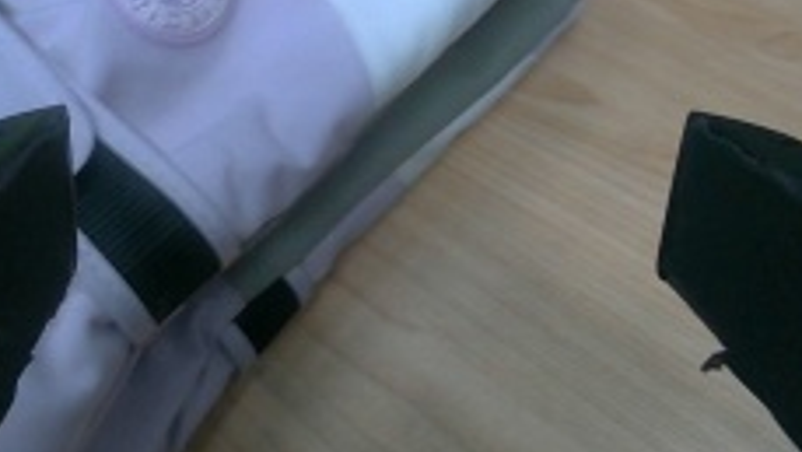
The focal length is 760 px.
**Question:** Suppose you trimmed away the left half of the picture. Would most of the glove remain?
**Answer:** No.

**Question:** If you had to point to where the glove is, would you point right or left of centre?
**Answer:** Left.

